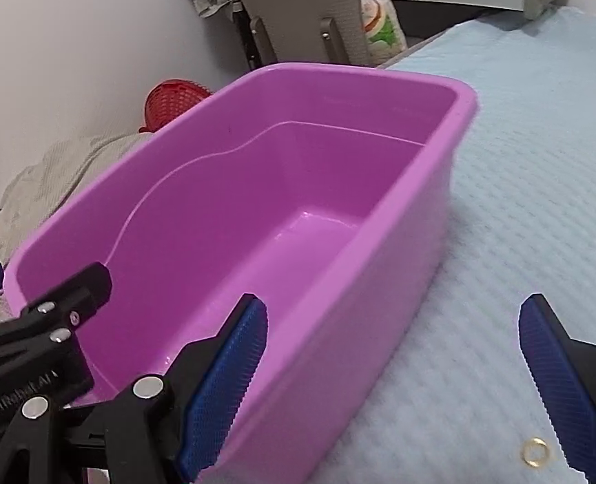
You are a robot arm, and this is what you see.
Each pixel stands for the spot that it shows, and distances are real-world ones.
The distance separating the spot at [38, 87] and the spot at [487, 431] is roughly 134.2 cm.
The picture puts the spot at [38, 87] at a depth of 104.1 cm.
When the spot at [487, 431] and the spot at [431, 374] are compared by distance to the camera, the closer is the spot at [487, 431].
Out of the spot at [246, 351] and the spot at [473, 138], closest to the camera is the spot at [246, 351].
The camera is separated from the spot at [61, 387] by 11.0 cm.
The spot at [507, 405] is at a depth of 29.8 cm.
